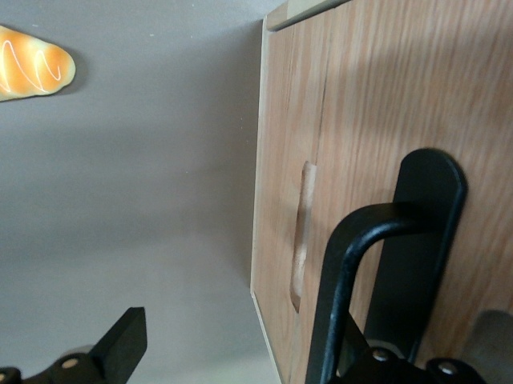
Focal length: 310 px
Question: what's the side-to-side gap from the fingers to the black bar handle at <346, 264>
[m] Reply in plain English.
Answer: Roughly 0.041 m right for the black bar handle at <346, 264>.

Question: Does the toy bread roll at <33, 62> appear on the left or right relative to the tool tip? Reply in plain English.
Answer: The answer is left.

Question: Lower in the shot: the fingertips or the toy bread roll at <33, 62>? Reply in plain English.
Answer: In the shot, the fingertips appear lower than the toy bread roll at <33, 62>.

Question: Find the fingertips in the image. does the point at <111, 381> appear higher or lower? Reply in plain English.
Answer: The point at <111, 381> is lower in the image.

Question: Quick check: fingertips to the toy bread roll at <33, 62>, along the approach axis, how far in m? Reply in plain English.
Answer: About 0.121 m.

